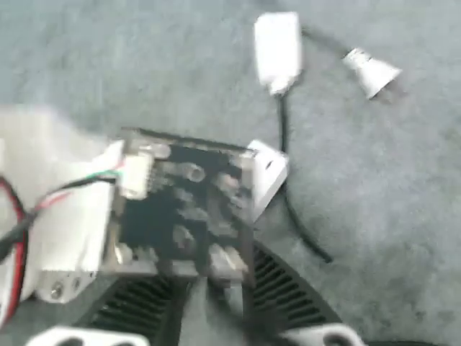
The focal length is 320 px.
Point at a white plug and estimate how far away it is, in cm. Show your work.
Pixel: (277, 29)
Edge pixels: (256, 54), (300, 52)
Apparent size = sqrt((300 - 256)^2 + (54 - 52)^2) = 44 px
Physical size ≈ 3.5 cm
Depth = focal length * physical size / apparent size = 320 * 3.5 / 44 = 25.5 cm
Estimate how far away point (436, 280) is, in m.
0.214
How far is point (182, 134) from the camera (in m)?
0.230
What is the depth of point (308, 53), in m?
0.254
